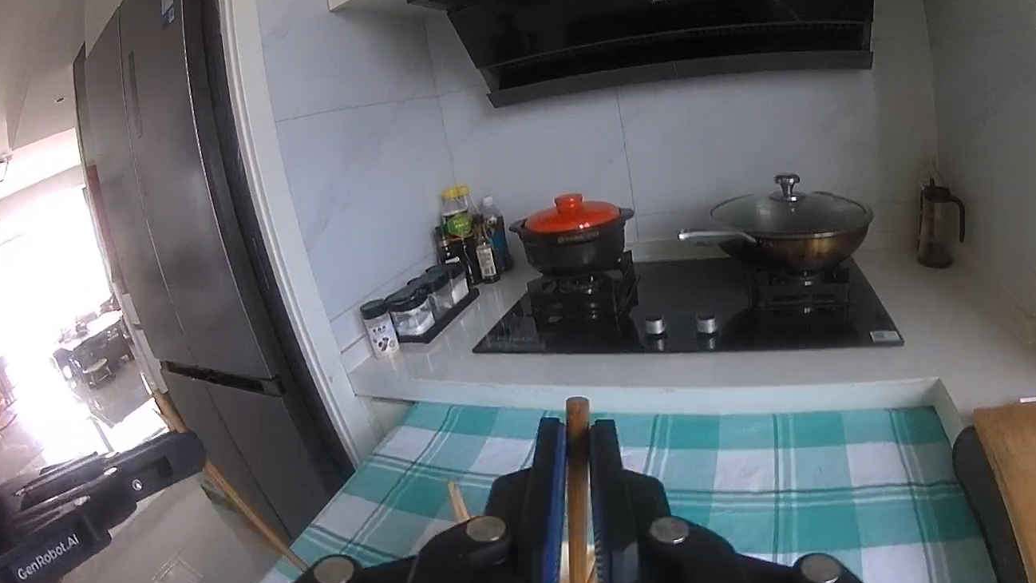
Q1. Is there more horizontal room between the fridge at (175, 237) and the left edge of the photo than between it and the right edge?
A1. no

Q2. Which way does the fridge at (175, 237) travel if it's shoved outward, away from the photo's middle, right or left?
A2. left

